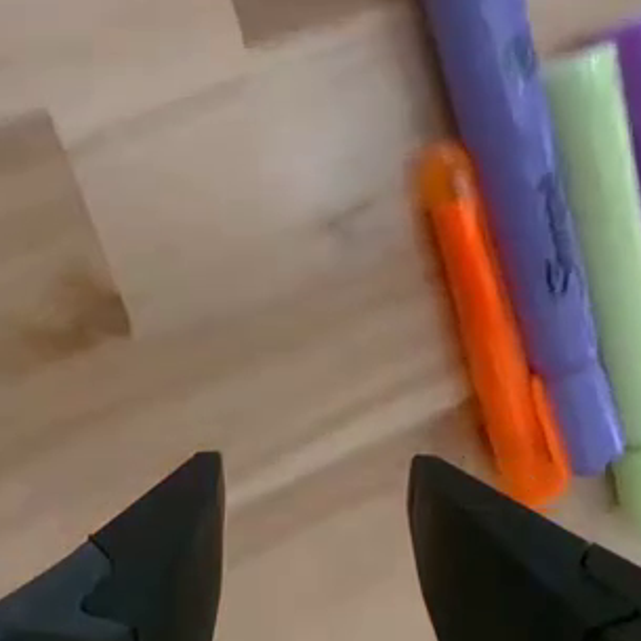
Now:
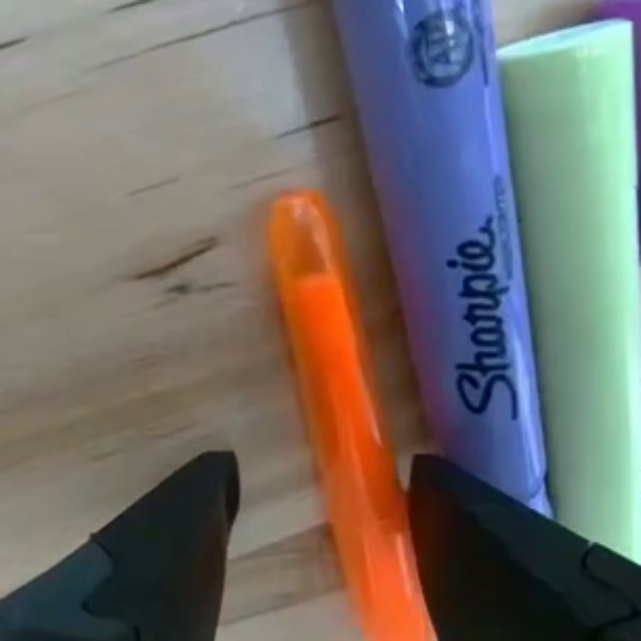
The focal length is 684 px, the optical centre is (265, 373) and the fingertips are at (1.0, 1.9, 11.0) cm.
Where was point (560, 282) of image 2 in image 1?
[593, 220]
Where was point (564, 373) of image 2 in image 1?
[604, 284]
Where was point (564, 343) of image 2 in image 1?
[601, 264]
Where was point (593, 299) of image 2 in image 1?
[616, 232]
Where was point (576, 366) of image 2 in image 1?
[611, 280]
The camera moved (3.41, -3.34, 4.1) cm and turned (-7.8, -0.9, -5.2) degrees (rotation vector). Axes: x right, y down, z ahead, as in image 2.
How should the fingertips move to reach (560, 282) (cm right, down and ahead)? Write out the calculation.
In image 1: (593, 220)
Lens distortion: small
Without the rotation = (593, 220) rotated by (7.8, 0.9, 5.2) degrees = (637, 150)
Parallax in y = 150 - 282 = -132 px
Pixels from centre = 150 - 373 = -223 px
Depth = (focal length * move down - pixels from centre * move ahead) / parallax = (684 * (-3.34) - (-223) * 4.1) / (-132) = (-2284.56 - (-914.3)) / (-132) = -1370.26 / (-132) = 10.4 cm
Right of the camera = (x - centre x) * depth / focal length = (560 - 265) * 10.4 / 684 = 4.5 cm
Down from the camera = (y - centre y) * depth / focal length = (282 - 373) * 10.4 / 684 = -1.4 cm
Offset = (right, down, depth) - fingertips = (4.5, -1.4, 10.4) - (1.0, 1.9, 11.0) = (3.5, -3.3, -0.6) cm
Between the fingers? no
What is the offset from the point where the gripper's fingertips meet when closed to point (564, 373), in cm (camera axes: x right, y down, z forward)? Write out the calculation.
In image 1: (604, 284)
Lens distortion: small
Without the rotation = (604, 284) rotated by (7.8, 0.9, 5.2) degrees = (637, 219)
Parallax in y = 219 - 373 = -154 px
Pixels from centre = 219 - 373 = -154 px
Depth = (focal length * move down - pixels from centre * move ahead) / parallax = (684 * (-3.34) - (-154) * 4.1) / (-154) = (-2284.56 - (-631.4)) / (-154) = -1653.16 / (-154) = 10.7 cm
Right of the camera = (x - centre x) * depth / focal length = (564 - 265) * 10.7 / 684 = 4.7 cm
Down from the camera = (y - centre y) * depth / focal length = (373 - 373) * 10.7 / 684 = 0.0 cm
Offset = (right, down, depth) - fingertips = (4.7, 0.0, 10.7) - (1.0, 1.9, 11.0) = (3.7, -1.9, -0.3) cm
Between the fingers? no
